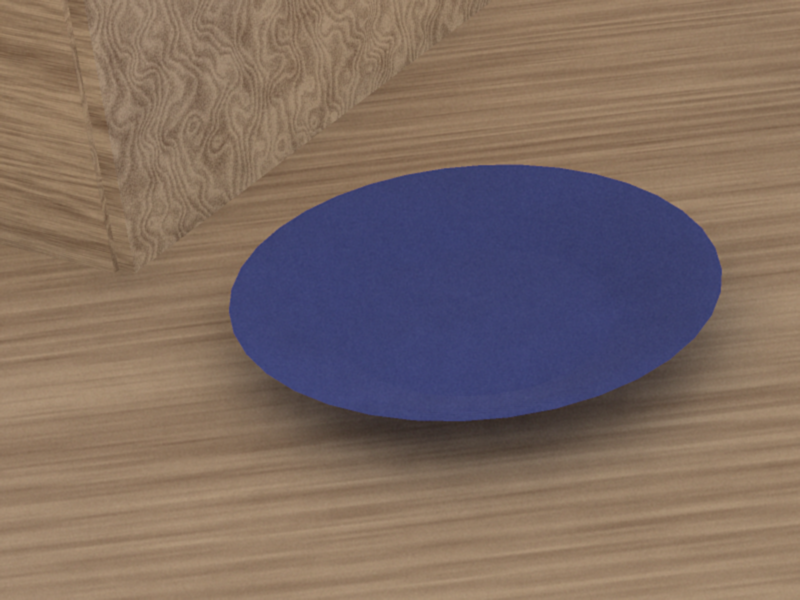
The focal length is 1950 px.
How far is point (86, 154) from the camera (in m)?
0.833
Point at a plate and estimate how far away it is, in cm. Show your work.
Pixel: (475, 292)
Endpoints: (229, 313), (721, 272)
Size in the image = sqrt((721 - 229)^2 + (313 - 272)^2) = 494 px
Real size: about 19.6 cm
Distance from the camera = focal length * real size / size in the image = 1950 * 19.6 / 494 = 77.4 cm
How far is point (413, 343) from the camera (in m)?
0.783
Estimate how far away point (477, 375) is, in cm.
75.9
